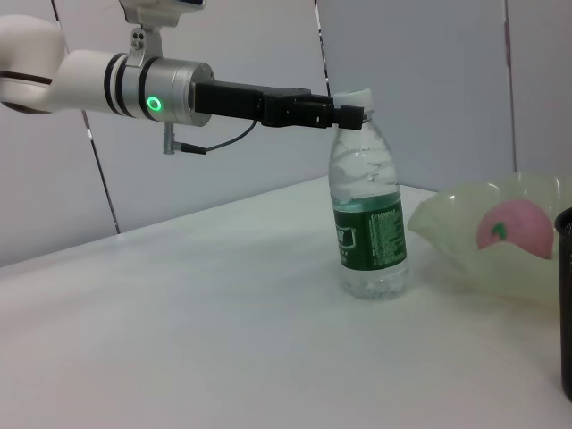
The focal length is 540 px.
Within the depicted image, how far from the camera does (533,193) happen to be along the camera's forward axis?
55.7cm

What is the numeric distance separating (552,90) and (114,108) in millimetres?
432

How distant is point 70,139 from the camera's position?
79.9cm

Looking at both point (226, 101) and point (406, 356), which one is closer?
point (406, 356)

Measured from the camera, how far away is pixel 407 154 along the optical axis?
0.804 metres

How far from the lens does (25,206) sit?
31.28 inches

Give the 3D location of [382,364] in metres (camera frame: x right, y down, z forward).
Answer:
(0.064, 0.105, 0.384)

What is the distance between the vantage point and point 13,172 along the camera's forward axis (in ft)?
2.555

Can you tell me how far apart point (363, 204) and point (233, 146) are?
0.480 meters

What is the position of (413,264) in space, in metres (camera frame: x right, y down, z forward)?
(0.121, 0.048, 0.542)

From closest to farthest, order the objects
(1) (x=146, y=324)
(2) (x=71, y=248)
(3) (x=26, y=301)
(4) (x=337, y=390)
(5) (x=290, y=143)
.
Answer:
1. (4) (x=337, y=390)
2. (1) (x=146, y=324)
3. (3) (x=26, y=301)
4. (2) (x=71, y=248)
5. (5) (x=290, y=143)

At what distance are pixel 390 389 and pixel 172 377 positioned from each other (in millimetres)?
167

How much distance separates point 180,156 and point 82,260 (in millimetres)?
226

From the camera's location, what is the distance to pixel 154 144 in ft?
2.785

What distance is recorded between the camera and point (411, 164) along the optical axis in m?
0.803

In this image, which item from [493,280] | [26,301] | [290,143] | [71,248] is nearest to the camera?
[493,280]

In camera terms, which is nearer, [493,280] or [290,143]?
[493,280]

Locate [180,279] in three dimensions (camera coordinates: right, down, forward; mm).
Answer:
(-125, 71, 612)

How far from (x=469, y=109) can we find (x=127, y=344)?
1.553 ft

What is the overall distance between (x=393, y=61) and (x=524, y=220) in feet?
1.213

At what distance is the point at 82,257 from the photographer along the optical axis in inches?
29.74

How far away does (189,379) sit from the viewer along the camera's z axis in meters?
0.410

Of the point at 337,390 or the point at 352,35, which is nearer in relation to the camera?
the point at 337,390
